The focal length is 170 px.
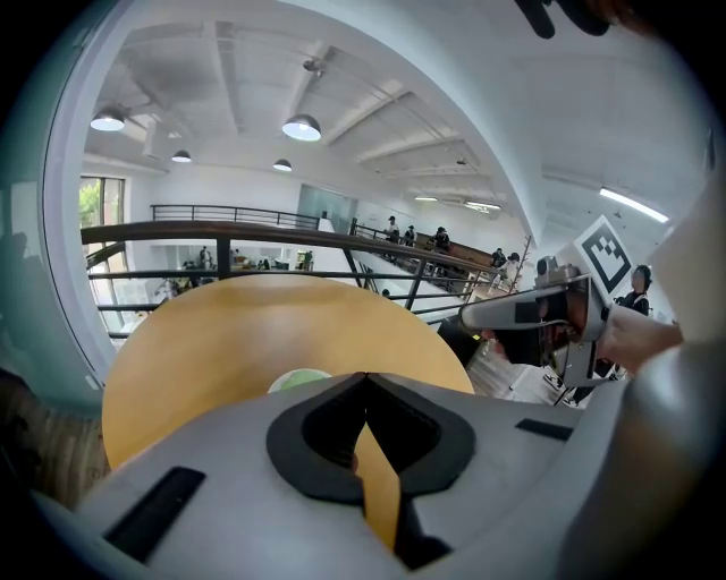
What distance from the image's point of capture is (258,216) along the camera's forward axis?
5.026m

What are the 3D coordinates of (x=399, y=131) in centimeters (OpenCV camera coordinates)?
(95.3, -397.6, 340.1)

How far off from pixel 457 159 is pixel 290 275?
4.937 metres

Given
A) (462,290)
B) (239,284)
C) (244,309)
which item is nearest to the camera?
(244,309)

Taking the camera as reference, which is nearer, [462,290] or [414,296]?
[414,296]

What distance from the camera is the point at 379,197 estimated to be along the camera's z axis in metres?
6.504

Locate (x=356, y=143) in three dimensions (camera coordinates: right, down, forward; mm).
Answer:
(-175, -4576, 4449)

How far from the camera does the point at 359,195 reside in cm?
622.9

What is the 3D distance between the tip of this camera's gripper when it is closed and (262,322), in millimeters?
470

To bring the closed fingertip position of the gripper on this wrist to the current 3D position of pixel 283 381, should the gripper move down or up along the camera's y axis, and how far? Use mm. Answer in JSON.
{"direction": "down", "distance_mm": 135}

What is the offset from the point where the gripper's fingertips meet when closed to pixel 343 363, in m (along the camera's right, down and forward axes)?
(-0.056, 0.135, 0.296)

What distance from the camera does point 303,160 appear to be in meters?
4.778

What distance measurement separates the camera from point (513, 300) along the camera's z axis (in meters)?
0.132

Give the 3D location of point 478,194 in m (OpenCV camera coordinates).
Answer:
(3.673, -2.985, 4.429)

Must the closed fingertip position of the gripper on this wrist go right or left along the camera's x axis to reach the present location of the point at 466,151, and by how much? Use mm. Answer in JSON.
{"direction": "right", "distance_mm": 2298}

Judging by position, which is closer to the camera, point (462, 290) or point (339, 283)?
point (339, 283)

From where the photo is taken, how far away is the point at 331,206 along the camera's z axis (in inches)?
246.35

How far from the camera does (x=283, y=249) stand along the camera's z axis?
5.662m

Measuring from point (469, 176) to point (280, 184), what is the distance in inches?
234.39

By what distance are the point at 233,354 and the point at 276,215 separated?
6.315 metres

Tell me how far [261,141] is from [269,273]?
19.186 ft

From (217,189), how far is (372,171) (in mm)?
5560

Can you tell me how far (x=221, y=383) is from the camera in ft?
0.837

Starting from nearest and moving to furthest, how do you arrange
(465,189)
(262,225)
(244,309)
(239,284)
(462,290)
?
(244,309), (239,284), (262,225), (462,290), (465,189)

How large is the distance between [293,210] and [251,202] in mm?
1471

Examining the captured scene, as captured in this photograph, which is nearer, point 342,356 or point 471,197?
point 342,356

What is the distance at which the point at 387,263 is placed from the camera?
507.9 cm
